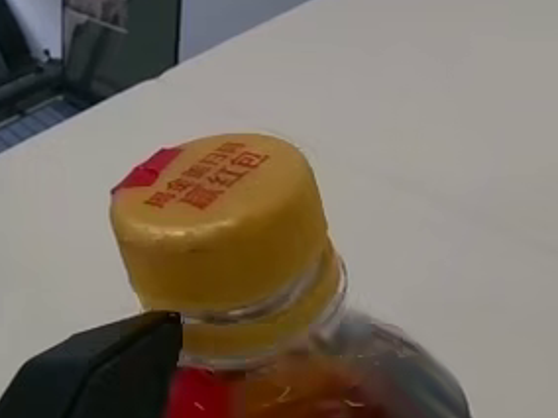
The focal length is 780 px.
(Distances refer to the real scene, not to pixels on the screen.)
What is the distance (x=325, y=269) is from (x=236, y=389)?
0.022m

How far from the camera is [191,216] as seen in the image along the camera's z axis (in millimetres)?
102

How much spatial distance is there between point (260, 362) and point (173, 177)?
2.9 centimetres

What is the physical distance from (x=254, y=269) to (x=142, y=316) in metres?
0.017

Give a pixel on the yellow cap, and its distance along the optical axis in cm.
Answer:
(223, 228), 9.9 cm

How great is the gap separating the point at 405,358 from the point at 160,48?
0.849 meters

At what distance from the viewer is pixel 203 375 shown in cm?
11.4

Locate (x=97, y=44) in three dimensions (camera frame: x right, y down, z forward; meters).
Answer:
(-0.220, -0.201, 0.994)

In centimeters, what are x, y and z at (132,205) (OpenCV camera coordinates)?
(-1.9, 0.0, 10.7)

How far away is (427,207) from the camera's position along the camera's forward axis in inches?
15.07

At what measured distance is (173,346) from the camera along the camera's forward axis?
0.313 feet

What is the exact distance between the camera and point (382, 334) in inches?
4.95

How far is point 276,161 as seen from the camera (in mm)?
111

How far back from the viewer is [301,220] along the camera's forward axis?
10.5cm

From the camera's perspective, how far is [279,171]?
0.355 ft

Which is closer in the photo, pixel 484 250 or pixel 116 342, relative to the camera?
pixel 116 342
